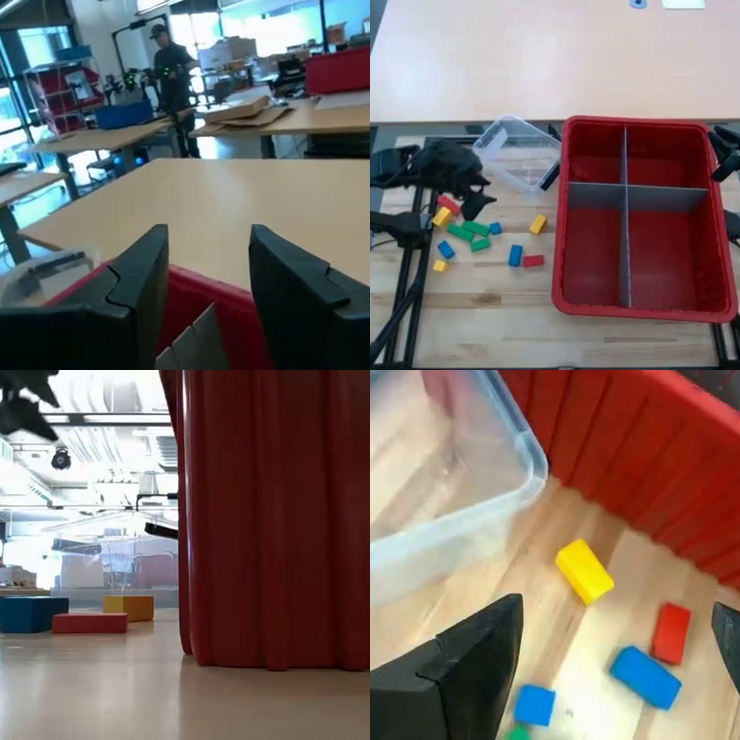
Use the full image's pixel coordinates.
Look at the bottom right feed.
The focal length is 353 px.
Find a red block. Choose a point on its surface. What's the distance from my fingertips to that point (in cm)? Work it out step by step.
Where the fingertips would meet: at (614, 609), depth ≈ 11.0 cm
Red block: at (671, 633), depth ≈ 36.8 cm
Forward = object depth − fingertip depth = 36.8 − 11.0 = 25.8 cm
Right of the fingertips ≈ 8.3 cm
Down from the fingertips ≈ 7.0 cm
Straight-line distance = √(forward² + right² + down²) = √(25.8² + 8.3² + 7.0²) = 28.0 cm
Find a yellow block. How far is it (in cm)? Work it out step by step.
Position in the image: (584, 570)
Edges: (565, 546), (601, 596)
Size in the image = √((601 − 565)² + (596 − 546)²) = 62 px
True size ≈ 6.2 cm
Depth = focal length × true size ÷ size in the image = 353 × 6.2 ÷ 62 = 35.3 cm
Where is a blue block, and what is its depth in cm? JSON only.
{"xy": [646, 676], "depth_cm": 33.4}
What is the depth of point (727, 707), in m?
0.368
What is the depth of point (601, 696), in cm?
34.3
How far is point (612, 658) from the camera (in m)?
0.358
